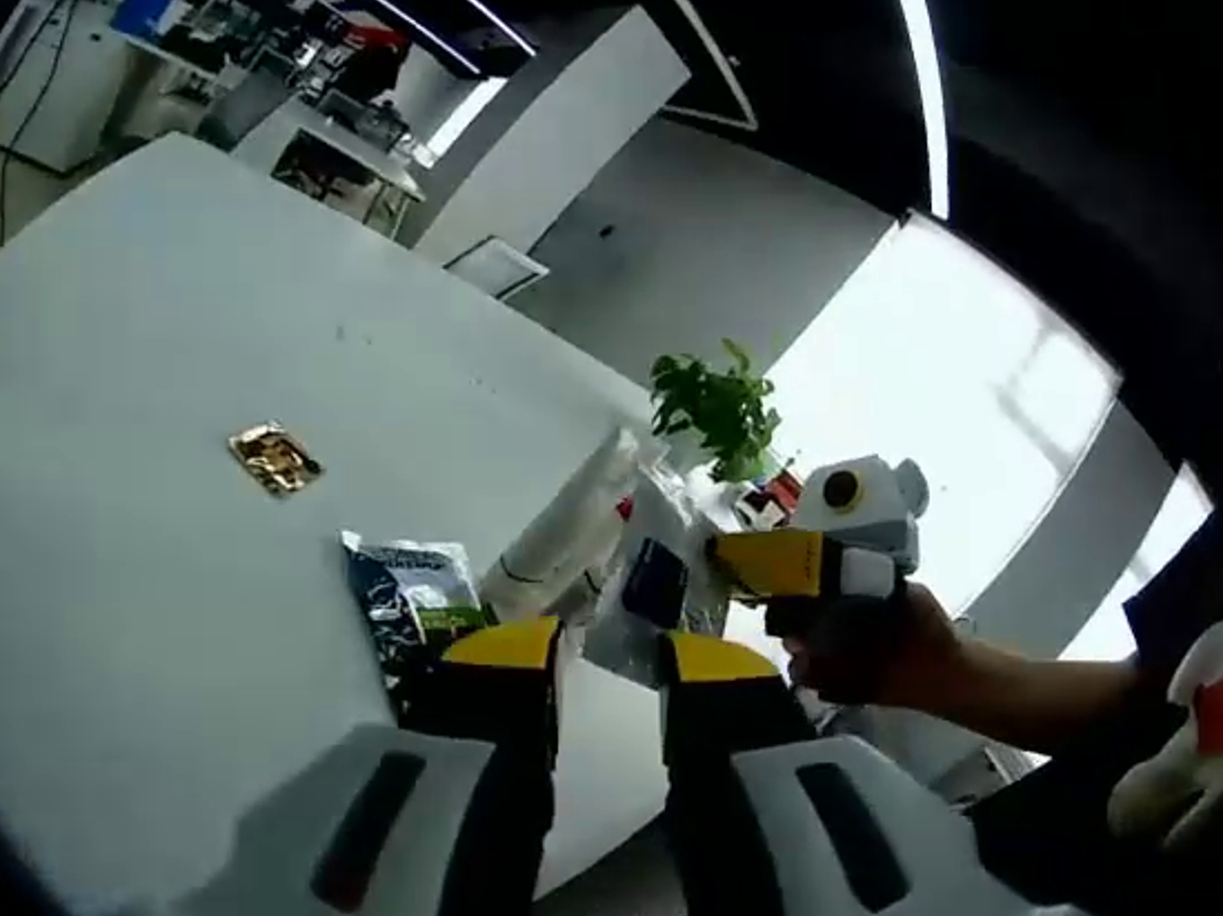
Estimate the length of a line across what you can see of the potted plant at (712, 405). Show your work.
Physical span: about 30.8 cm
Opposite edges: (704, 363), (728, 480)
Span in the image = sqrt((728 - 704)^2 + (480 - 363)^2) = 119 px
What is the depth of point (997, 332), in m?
1.924
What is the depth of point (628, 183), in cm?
350.9
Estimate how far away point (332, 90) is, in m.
2.416
